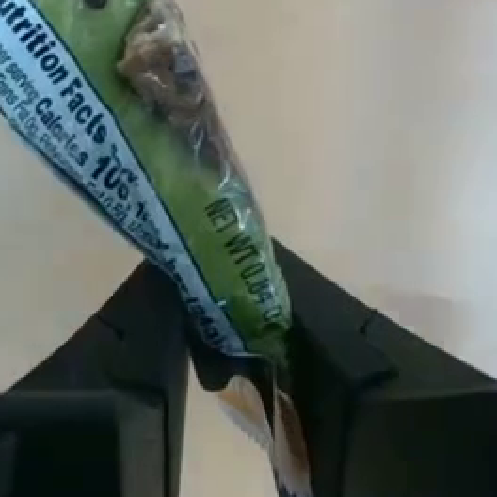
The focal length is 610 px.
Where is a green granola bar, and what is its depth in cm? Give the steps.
Pixel: (89, 95)
Endpoints: (60, 176), (208, 85)
Apparent span = sqrt((208 - 60)**2 + (176 - 85)**2) = 174 px
True span ~ 2.3 cm
Distance from the camera = focal length * true span / apparent span = 610 * 2.3 / 174 = 8.1 cm
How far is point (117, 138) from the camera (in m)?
0.076
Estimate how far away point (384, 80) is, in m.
0.158
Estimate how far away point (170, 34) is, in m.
0.078
